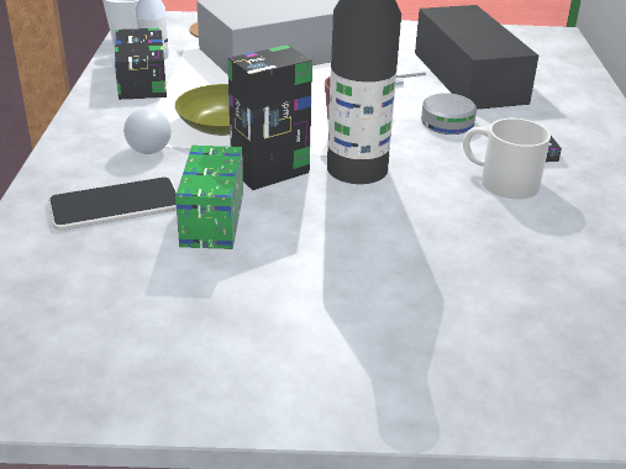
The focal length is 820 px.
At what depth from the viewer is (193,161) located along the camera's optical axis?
103.3 centimetres

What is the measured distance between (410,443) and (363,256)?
291mm

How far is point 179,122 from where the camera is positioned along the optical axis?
4.184ft

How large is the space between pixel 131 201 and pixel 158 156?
5.37 inches

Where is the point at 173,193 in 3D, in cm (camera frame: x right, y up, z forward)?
(-18.5, 5.5, 109.4)

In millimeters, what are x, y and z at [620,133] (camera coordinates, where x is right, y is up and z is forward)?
(489, 160, 1288)

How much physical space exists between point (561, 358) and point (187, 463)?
397 mm

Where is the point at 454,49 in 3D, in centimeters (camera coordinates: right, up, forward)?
(23.7, 30.9, 135.4)

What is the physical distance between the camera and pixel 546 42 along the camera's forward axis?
1.601 meters

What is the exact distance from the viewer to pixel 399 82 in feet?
4.606

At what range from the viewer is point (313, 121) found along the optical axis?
1291 mm

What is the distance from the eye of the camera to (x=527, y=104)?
136.4 cm

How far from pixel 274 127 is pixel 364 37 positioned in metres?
0.170

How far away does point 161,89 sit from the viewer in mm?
1337

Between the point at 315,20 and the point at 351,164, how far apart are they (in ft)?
1.352

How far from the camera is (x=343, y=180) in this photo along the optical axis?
1142 millimetres

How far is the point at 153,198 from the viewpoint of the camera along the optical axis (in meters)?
1.083
